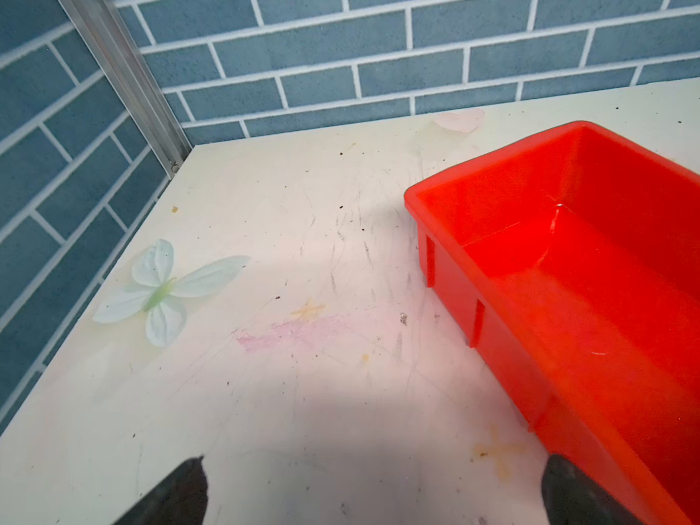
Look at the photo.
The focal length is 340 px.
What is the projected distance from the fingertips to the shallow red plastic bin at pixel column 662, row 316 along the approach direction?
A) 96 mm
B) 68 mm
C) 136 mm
A
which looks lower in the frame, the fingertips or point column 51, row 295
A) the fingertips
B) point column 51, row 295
A
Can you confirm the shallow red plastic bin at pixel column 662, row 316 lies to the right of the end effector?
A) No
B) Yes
B
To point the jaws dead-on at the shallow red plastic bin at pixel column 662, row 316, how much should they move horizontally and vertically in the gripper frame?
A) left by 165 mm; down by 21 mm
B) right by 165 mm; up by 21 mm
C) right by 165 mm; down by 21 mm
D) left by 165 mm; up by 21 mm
C
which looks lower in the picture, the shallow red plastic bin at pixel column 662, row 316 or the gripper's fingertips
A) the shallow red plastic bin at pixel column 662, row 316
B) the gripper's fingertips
B
